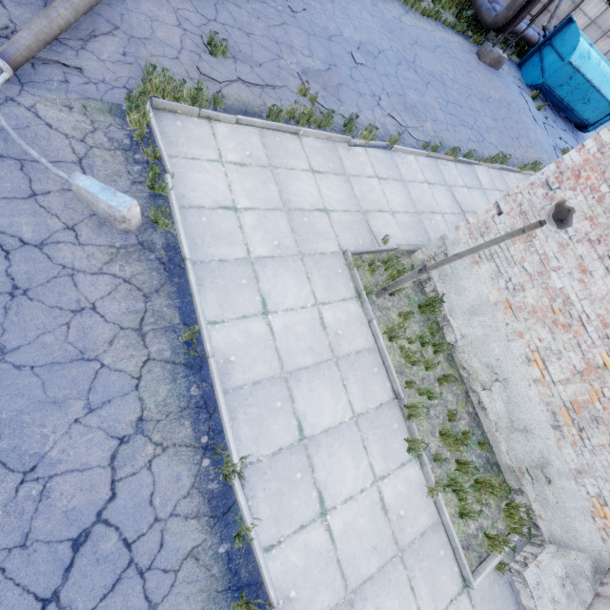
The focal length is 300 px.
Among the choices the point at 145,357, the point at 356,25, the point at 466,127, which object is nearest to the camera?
the point at 145,357

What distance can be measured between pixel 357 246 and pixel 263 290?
2.52 metres

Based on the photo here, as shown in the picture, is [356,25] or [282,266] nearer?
[282,266]

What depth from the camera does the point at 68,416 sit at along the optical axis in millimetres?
3381

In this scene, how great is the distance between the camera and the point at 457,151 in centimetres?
998

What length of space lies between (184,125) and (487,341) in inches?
277

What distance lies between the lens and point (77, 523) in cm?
312

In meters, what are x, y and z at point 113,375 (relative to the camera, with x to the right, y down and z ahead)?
(-2.33, 0.85, 3.71)

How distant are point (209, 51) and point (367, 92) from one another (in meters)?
4.72

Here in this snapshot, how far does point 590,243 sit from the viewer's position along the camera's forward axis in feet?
14.8

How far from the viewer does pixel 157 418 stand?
3760 millimetres

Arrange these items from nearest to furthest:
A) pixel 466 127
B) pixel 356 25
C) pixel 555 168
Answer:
pixel 555 168 → pixel 356 25 → pixel 466 127

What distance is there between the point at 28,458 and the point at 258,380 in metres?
2.60

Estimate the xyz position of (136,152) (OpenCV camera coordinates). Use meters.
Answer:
(-2.70, -2.46, 4.90)

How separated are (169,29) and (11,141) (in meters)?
4.18

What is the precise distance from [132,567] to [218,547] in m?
0.89

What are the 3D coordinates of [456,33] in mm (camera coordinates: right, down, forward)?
(7542, -13537, 15227)

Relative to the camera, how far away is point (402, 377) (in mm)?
5785

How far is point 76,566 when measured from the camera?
119 inches

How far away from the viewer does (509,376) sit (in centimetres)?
575

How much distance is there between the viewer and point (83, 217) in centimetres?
418

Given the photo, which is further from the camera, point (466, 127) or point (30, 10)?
point (466, 127)
